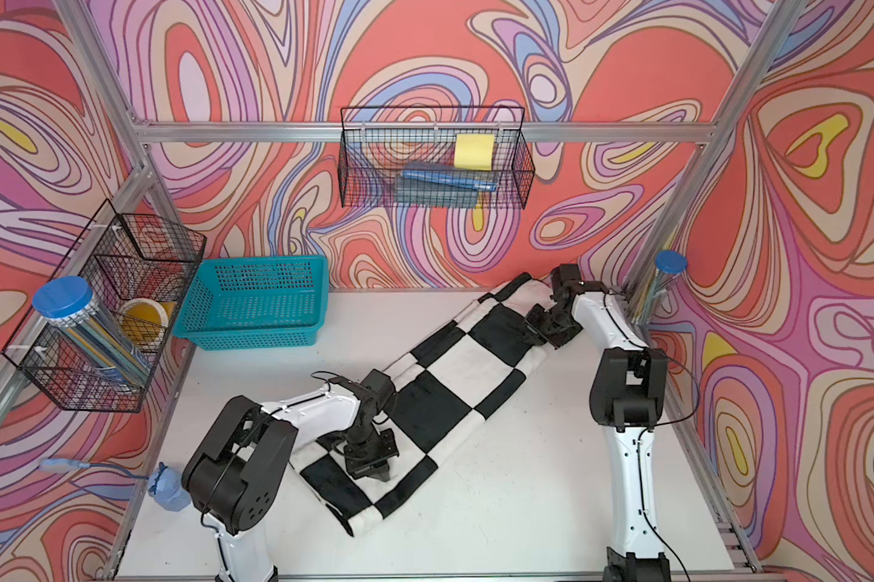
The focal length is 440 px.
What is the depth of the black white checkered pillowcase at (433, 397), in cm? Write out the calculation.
Actual size ≈ 23.0 cm
Edges: (403, 359), (463, 435)
Size in pixels = √((463 − 403)² + (435 − 359)²) = 97 px
Distance = focal length × actual size / size in pixels = 440 × 23.0 / 97 = 104.3 cm
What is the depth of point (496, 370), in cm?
104.3
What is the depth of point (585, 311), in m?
0.81
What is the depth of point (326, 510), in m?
0.85
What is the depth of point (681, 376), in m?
1.06
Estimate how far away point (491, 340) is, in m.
1.10
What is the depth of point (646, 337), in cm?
118.5
